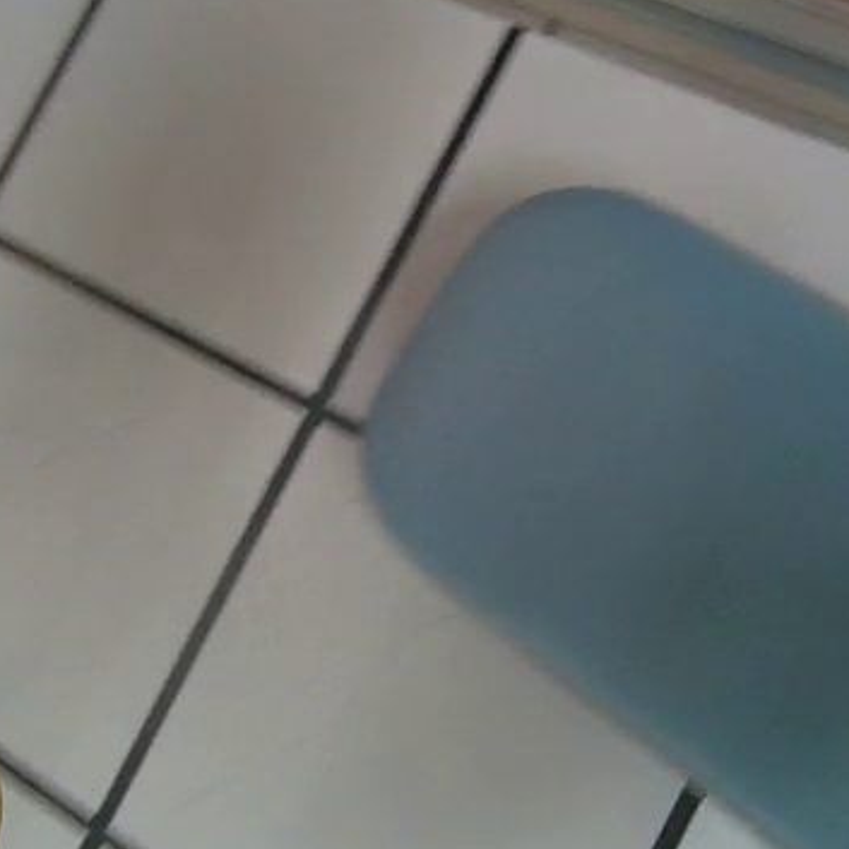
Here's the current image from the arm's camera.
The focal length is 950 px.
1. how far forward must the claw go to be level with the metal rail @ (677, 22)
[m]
0.140 metres
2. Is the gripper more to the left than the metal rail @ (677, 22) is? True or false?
True
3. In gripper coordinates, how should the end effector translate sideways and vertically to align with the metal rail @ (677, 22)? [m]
Right 0.046 metres, up 0.058 metres
